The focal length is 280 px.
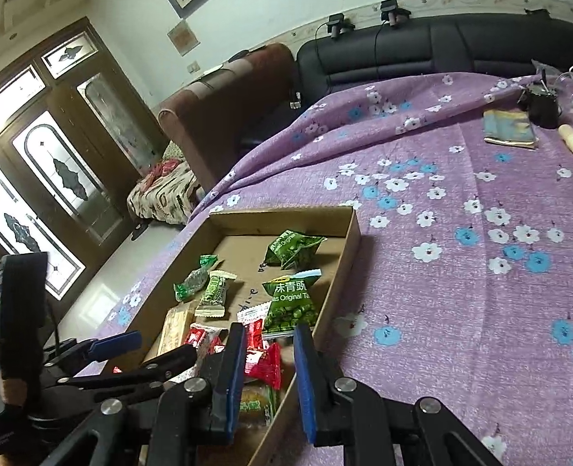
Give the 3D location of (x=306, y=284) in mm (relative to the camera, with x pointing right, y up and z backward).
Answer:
(16, -42, -230)

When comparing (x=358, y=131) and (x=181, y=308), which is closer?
(x=181, y=308)

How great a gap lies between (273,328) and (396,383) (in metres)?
0.103

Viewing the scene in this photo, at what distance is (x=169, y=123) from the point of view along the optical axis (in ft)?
3.965

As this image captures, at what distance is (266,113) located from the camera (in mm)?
1529

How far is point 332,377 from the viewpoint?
0.264ft

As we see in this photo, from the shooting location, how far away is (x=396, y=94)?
1.493 ft

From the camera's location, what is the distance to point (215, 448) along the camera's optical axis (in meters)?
0.163

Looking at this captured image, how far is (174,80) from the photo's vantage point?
2353 mm

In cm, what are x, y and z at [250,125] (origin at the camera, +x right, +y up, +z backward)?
(-19.1, 59.6, -147.1)

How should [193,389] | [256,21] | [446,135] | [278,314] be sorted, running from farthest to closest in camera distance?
[256,21] > [446,135] > [278,314] > [193,389]

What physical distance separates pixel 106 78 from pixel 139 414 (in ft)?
11.463

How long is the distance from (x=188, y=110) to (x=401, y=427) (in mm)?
1370

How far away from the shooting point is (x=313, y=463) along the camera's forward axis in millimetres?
137

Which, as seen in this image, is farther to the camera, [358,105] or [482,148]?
[358,105]

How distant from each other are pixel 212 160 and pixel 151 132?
211.3 cm

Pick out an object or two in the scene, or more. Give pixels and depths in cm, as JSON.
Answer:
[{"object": "purple flowered cloth", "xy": [478, 291], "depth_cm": 17.7}, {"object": "green pea bag", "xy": [291, 309], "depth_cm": 21.0}]

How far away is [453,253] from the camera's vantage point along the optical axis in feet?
0.697
